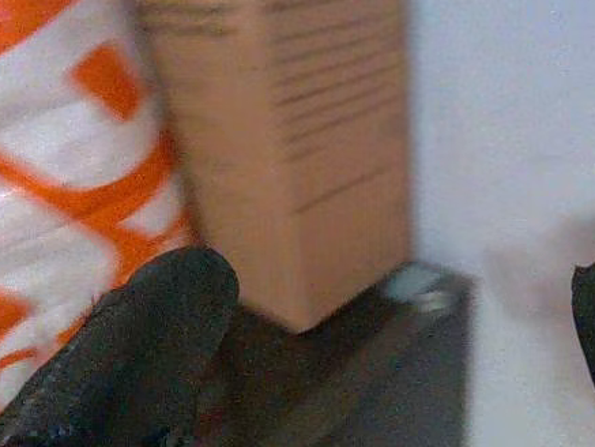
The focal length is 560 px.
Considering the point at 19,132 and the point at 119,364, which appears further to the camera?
the point at 19,132

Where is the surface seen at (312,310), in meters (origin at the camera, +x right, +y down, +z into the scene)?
(0.014, 0.077, 0.497)

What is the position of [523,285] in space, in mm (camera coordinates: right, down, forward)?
(222, 61, 523)

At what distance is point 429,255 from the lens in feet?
1.940

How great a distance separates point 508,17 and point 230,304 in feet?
1.349

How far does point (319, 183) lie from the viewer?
45.3cm

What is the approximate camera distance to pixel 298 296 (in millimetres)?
479

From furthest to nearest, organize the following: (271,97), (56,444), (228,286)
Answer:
1. (271,97)
2. (228,286)
3. (56,444)

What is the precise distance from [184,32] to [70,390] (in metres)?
0.400

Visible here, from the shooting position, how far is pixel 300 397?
1.453 feet

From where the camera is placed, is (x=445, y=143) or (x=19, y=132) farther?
(x=445, y=143)

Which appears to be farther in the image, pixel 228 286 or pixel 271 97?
pixel 271 97

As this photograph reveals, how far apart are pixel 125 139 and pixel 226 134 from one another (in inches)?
3.31

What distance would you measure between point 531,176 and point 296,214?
209 millimetres

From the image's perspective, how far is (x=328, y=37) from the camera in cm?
41.4

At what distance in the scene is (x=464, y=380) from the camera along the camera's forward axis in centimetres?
61.2

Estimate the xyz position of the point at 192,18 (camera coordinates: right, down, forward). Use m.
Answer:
(-0.074, -0.147, 0.411)

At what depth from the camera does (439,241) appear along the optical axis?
574 millimetres

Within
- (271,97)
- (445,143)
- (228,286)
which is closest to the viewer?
(228,286)

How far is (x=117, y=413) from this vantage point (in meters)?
0.065

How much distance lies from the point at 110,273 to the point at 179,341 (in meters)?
0.417

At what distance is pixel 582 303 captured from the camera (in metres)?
0.094

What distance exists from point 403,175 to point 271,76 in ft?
0.643
